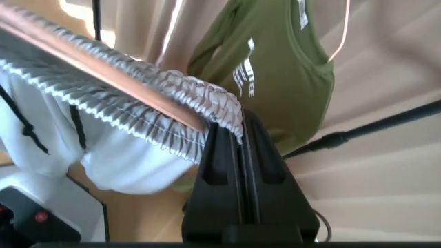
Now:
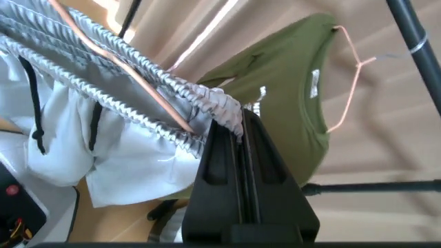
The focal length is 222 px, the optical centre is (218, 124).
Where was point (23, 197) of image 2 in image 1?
[54, 221]
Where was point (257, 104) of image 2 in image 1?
[247, 60]
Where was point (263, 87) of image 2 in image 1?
[251, 40]
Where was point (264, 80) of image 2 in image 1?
[250, 31]
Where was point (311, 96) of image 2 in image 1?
[302, 27]
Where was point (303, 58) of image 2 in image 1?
out of view
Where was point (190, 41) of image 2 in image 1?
[168, 17]
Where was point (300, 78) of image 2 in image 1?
[284, 11]
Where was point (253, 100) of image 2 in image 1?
[243, 57]
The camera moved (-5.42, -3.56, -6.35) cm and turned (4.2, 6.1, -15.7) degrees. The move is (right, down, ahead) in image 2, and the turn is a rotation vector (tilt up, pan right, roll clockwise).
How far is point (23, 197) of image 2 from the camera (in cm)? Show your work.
In image 1: (54, 221)
Lens distortion: small
Without the rotation = (54, 221) rotated by (-4.2, -6.1, 15.7) degrees = (-18, 193)
Disparity in x = -18 - 23 = -41 px
Pixels from centre = -18 - 218 = -236 px
Depth = (focal length * move right - pixels from centre * move ahead) / disparity = (222 * (-5.42) - (-236) * (-6.35)) / (-41) = (-1203.24 - 1498.6) / (-41) = -2701.84 / (-41) = 65.9 cm
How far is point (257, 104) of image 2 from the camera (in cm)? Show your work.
In image 1: (247, 60)
Lens distortion: small
Without the rotation = (247, 60) rotated by (-4.2, -6.1, 15.7) degrees = (237, 84)
Disparity in x = 237 - 257 = -20 px
Pixels from centre = 237 - 218 = 19 px
Depth = (focal length * move right - pixels from centre * move ahead) / disparity = (222 * (-5.42) - 19 * (-6.35)) / (-20) = (-1203.24 - (-120.65)) / (-20) = -1082.59 / (-20) = 54.1 cm
